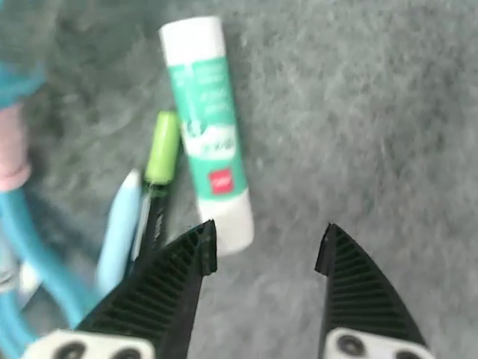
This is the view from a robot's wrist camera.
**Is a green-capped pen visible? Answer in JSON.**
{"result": true}

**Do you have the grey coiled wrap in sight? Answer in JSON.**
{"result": false}

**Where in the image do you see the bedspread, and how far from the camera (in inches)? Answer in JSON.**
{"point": null, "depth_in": null}

